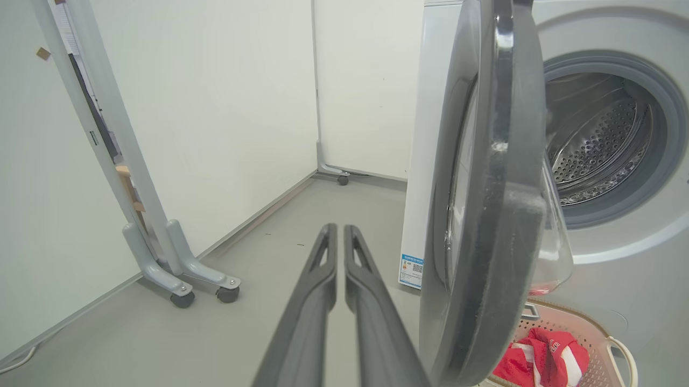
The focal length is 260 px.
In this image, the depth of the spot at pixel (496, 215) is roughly 139 mm.
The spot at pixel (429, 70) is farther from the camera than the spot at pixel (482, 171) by 378 mm.
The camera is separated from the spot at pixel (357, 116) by 1324 mm.
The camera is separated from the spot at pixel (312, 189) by 1493 mm.
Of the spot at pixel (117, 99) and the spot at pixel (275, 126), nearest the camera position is the spot at pixel (117, 99).
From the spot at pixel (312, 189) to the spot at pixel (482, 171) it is 1378 mm.
